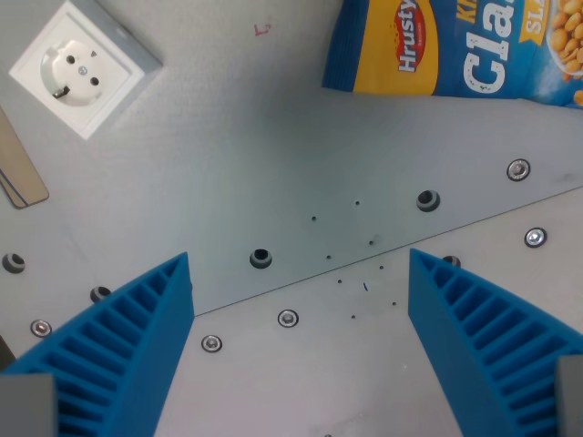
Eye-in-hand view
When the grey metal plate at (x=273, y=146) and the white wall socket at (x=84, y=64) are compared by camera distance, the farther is the grey metal plate.
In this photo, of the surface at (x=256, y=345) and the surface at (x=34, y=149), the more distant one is the surface at (x=256, y=345).
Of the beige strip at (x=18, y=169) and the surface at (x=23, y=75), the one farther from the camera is the beige strip at (x=18, y=169).
